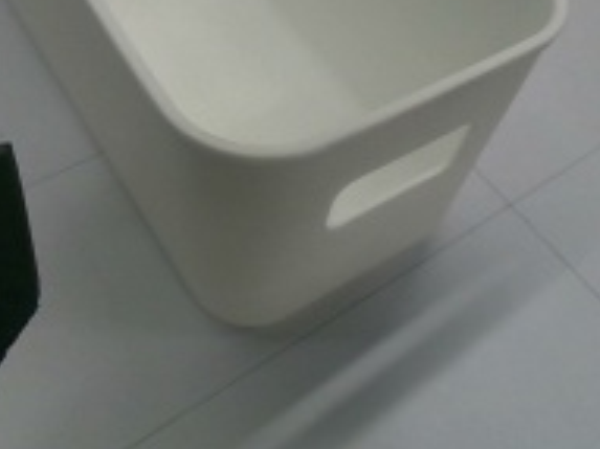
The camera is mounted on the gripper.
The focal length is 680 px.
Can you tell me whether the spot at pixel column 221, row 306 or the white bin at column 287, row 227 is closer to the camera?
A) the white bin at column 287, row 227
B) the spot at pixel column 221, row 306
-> A
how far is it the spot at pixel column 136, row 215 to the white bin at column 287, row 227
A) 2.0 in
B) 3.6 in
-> B
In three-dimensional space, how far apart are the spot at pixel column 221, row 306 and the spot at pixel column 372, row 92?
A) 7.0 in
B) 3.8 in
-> B
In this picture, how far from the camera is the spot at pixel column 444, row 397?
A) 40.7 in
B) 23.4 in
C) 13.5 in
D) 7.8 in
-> D
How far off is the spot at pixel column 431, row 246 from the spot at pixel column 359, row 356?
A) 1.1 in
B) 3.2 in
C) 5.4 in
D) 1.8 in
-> D
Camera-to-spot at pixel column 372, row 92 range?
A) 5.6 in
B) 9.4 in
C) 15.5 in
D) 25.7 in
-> B
